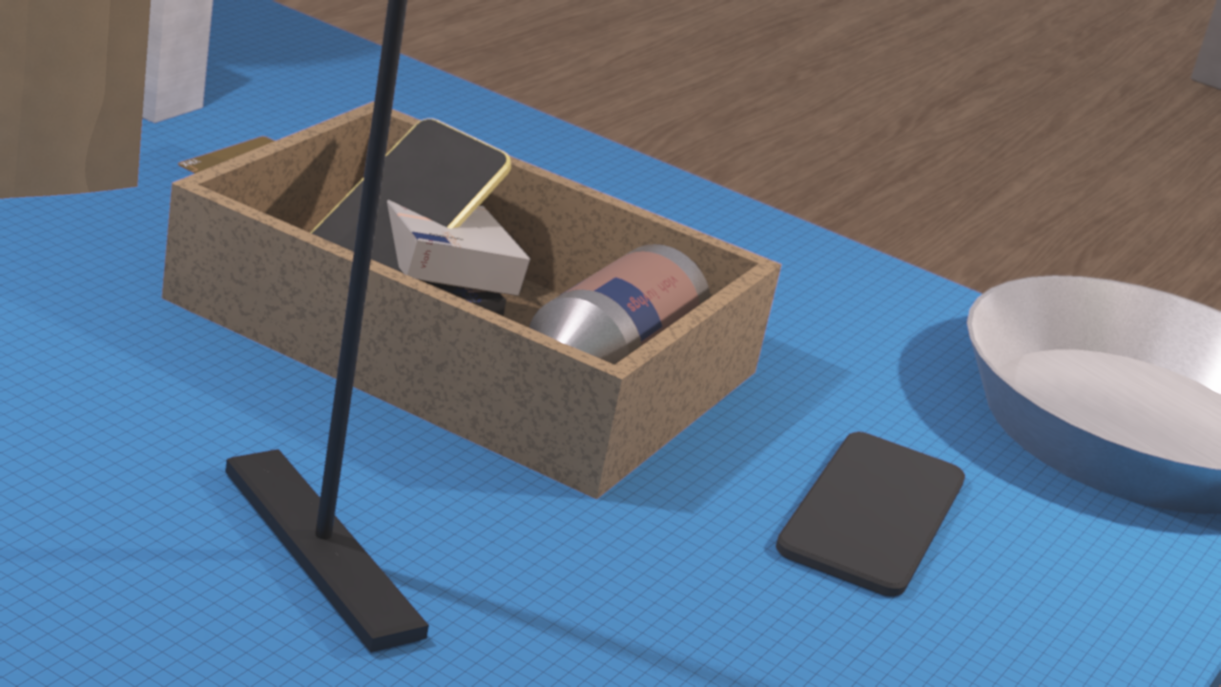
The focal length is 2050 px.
The box at column 458, row 251 is how far from the camera? Report lengths in m. Answer in JSON.
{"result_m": 1.19}
Let me know the depth of the phone at column 872, row 513. Report lengths in m. Answer in JSON.
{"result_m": 1.12}
How far back from the lens is the spot at column 767, row 144? Report lengths in m. Answer in JSON.
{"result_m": 3.37}
Which is the closer of the two, the spot at column 1158, row 56 or the spot at column 593, row 221? Answer in JSON.
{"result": "spot at column 593, row 221"}
how far away is the spot at column 978, row 281 from the camera in this shot
Report lengths in m. Answer in JSON.
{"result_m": 3.04}
